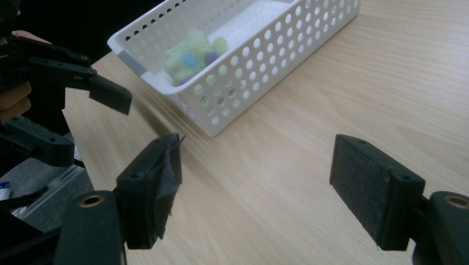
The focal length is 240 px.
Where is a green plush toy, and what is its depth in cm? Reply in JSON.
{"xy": [194, 53], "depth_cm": 28.6}
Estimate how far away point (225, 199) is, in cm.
22.2
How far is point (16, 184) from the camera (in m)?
1.341
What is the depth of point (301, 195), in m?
0.202
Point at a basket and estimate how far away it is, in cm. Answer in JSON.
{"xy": [274, 30], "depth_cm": 23.6}
